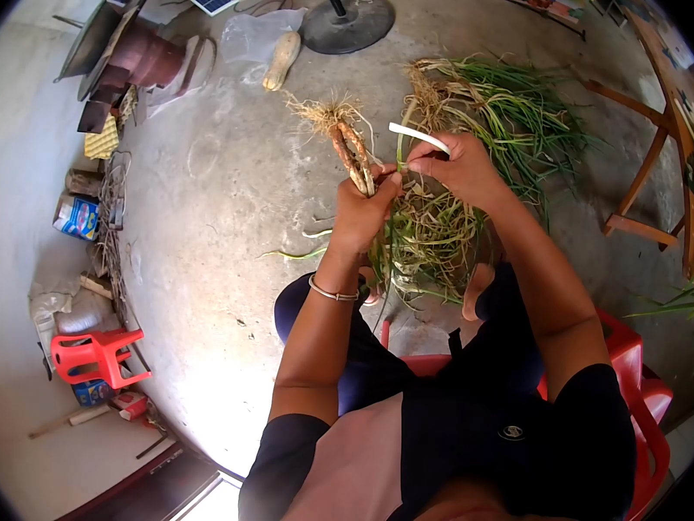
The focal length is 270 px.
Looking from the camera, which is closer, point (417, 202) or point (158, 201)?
point (417, 202)

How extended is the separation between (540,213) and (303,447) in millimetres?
858

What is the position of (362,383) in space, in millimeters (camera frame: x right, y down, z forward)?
(28, 209, 419)

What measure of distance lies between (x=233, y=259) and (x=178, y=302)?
47.5cm

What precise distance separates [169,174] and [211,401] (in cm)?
123.8

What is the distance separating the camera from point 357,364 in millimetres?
413

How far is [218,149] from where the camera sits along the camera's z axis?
97.4cm

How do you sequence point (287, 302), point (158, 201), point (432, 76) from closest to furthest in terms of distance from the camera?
point (287, 302), point (432, 76), point (158, 201)

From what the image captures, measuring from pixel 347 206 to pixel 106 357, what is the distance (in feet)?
5.599

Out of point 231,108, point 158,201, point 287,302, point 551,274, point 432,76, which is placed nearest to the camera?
point 551,274

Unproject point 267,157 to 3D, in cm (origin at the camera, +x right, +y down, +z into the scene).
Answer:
(-29.6, -38.5, 91.4)

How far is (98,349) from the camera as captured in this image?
1.075 m

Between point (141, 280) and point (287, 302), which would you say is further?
point (141, 280)

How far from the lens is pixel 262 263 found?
0.950 metres

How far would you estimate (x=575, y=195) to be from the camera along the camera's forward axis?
2.029 ft

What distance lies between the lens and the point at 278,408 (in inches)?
11.88

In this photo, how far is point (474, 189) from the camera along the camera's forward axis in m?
0.256

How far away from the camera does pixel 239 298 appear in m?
1.008

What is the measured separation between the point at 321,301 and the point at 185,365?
1316 millimetres

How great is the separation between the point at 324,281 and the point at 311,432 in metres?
0.178

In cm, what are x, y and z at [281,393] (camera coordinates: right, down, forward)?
(-8.8, 18.0, 32.3)

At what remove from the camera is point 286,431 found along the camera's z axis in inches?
9.89

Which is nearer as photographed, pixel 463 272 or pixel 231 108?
pixel 463 272
